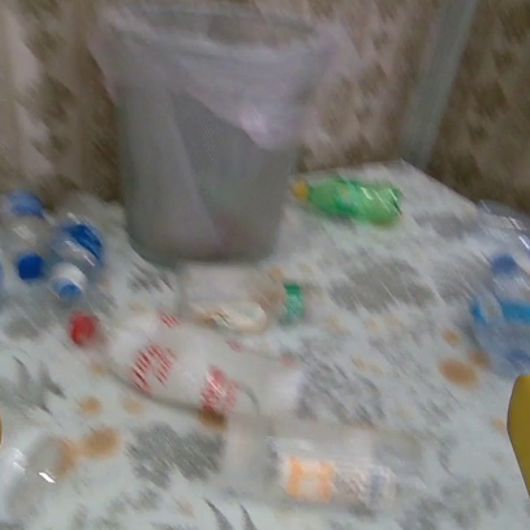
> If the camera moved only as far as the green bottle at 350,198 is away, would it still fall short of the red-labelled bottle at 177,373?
no
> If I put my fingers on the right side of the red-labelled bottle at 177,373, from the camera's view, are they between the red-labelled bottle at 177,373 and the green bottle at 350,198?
yes
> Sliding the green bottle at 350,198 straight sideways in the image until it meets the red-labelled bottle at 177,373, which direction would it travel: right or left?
left
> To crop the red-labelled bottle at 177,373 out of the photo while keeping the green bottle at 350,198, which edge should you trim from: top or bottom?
bottom
